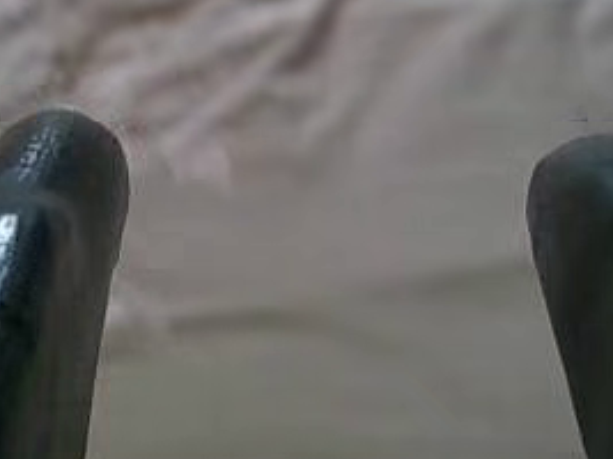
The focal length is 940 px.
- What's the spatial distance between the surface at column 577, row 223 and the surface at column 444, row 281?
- about 275 mm
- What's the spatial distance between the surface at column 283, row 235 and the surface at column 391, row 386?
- about 78 mm
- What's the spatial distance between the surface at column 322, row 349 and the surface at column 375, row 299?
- about 29 mm
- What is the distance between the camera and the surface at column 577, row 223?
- about 93 mm
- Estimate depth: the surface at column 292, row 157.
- about 407 mm
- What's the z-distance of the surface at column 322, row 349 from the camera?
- about 353 mm
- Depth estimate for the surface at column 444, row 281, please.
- about 366 mm
